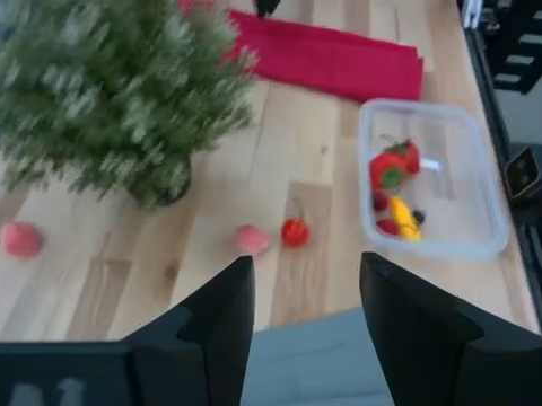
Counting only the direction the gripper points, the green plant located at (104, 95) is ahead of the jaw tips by 12.3 cm.
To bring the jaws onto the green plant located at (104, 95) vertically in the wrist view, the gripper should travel 4.4 cm up.
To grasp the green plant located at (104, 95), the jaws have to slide left.
